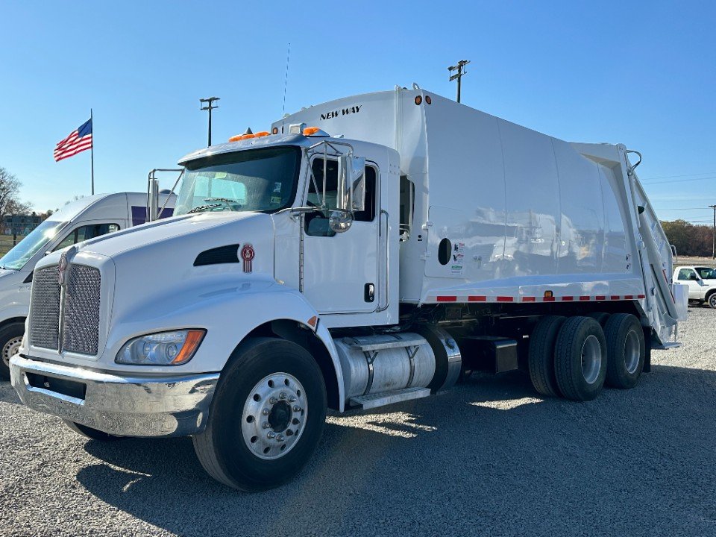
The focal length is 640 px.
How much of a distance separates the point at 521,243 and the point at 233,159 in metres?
3.82

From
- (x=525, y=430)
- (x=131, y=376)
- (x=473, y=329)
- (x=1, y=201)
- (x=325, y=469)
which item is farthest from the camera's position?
(x=1, y=201)

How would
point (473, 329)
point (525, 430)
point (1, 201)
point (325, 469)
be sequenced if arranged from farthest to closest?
point (1, 201)
point (473, 329)
point (525, 430)
point (325, 469)

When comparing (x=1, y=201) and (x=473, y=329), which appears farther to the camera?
(x=1, y=201)

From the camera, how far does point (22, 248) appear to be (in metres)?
9.69

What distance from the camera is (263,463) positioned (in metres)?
4.76

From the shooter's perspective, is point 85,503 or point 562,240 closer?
point 85,503

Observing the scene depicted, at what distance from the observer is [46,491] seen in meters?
4.70

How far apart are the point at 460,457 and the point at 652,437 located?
2.21 meters

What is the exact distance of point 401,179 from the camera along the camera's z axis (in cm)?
680

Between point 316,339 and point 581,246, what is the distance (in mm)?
4969

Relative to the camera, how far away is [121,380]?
4.30m

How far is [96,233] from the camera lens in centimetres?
1008

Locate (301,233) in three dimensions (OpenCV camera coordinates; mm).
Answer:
(-485, -305, 5527)

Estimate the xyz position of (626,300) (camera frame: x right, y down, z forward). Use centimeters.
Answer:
(415, 50, 991)

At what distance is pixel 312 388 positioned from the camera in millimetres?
5121

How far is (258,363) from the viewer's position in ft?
15.5

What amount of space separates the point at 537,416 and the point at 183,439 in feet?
12.9

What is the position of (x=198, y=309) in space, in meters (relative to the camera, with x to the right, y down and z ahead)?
(-1.12, 0.29, 4.48)

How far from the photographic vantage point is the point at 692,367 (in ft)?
36.7

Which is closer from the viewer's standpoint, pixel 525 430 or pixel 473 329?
pixel 525 430

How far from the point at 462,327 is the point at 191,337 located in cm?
447

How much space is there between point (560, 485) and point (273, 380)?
93.6 inches
